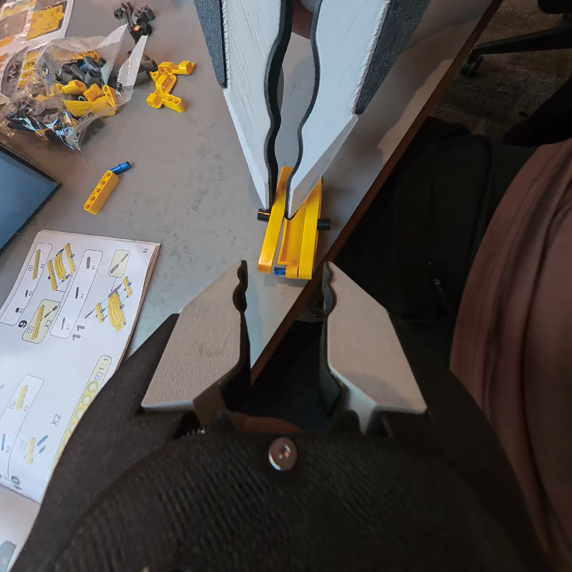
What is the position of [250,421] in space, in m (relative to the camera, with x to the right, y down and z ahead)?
(-0.022, 0.085, 0.151)

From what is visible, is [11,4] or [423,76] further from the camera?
[11,4]

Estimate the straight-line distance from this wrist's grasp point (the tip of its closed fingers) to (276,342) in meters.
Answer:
0.054

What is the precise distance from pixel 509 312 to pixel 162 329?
0.718ft

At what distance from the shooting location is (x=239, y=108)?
11.6 centimetres

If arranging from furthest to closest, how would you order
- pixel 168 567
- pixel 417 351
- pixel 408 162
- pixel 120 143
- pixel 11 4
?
pixel 11 4 → pixel 408 162 → pixel 120 143 → pixel 417 351 → pixel 168 567

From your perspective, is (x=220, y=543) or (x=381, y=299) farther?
(x=381, y=299)

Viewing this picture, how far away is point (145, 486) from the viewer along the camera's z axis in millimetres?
45

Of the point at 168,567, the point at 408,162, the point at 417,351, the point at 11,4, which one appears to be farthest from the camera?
the point at 11,4

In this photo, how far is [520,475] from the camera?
15.6 centimetres

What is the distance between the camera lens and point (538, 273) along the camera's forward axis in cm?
16.5

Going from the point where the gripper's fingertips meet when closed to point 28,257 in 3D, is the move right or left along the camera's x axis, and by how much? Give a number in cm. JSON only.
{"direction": "left", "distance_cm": 22.2}

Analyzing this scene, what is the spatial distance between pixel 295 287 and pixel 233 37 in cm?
12.3

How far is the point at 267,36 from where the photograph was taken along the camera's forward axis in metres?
0.098

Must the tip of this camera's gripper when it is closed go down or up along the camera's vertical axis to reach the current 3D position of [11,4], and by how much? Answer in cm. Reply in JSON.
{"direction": "up", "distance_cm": 37.0}

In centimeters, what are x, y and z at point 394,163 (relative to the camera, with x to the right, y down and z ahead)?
(8.0, -9.1, 17.7)

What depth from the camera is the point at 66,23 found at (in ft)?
0.949

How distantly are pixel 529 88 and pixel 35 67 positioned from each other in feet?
4.452

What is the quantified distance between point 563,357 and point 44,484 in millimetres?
321

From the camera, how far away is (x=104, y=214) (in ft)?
0.674

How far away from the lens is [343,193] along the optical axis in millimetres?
167

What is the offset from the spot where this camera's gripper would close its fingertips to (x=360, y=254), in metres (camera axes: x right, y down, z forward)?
(0.078, -0.018, 0.101)

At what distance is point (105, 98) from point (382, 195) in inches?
11.26

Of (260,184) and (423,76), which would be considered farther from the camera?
(423,76)

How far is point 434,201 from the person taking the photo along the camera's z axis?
0.235m

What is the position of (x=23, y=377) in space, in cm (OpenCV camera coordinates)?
(-18.7, 6.5, 17.1)
